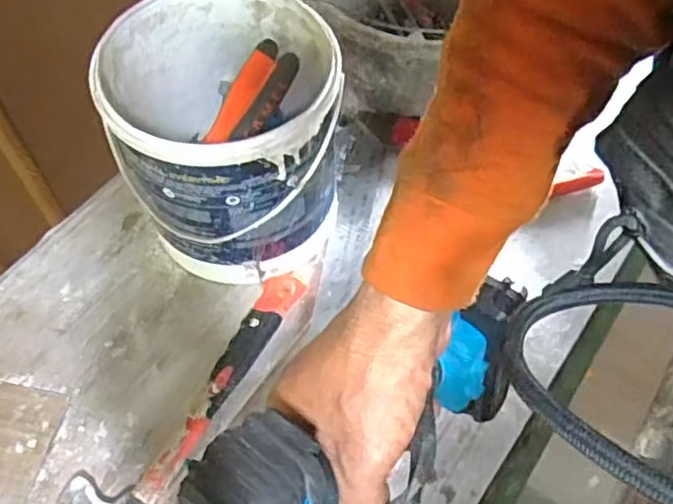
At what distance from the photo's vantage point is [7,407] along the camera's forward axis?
1.787ft

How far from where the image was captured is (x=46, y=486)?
517 mm

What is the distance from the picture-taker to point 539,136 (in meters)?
0.280

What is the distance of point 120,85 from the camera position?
0.541 metres

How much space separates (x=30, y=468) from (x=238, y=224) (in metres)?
0.247

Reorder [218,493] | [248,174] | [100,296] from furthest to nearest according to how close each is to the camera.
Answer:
[100,296]
[248,174]
[218,493]

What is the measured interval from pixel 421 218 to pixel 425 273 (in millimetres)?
24

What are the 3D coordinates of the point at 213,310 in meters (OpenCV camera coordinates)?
(-0.107, 0.051, 0.585)

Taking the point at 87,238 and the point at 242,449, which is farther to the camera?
the point at 87,238

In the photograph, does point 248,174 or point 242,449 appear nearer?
point 242,449

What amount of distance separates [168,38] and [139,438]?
33.1 centimetres

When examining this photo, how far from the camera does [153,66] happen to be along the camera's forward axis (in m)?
0.572

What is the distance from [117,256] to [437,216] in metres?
0.419

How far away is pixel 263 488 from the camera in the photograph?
0.272 meters

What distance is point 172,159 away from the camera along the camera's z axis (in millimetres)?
459

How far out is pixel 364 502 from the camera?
317 millimetres

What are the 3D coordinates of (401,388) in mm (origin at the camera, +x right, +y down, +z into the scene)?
(30, 62, 307)

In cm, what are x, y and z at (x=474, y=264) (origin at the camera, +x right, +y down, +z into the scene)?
(6.2, 0.6, 30.1)

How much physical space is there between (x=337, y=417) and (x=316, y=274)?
12.36 inches

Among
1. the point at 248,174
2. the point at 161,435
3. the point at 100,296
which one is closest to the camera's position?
the point at 248,174

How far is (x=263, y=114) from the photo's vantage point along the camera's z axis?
20.70 inches

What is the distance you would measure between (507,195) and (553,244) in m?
0.370

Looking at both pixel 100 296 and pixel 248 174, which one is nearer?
pixel 248 174
